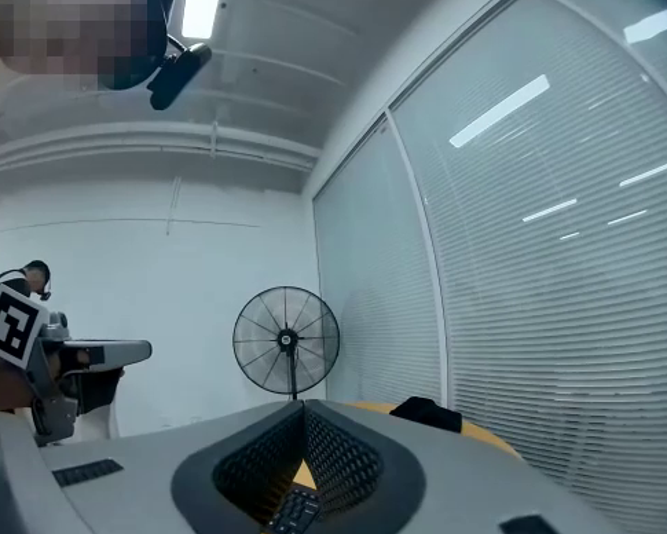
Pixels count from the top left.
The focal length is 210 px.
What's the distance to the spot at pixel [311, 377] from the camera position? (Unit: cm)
130.6 cm, roughly.
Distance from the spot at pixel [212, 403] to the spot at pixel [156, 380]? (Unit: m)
About 0.487 m.
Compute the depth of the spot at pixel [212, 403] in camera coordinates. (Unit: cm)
It's roughly 124.5 cm from the lens.
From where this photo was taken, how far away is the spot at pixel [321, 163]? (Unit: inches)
Maybe 78.0 in.
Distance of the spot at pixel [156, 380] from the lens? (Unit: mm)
Approximately 1110 mm.
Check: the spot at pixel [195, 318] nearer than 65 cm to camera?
no
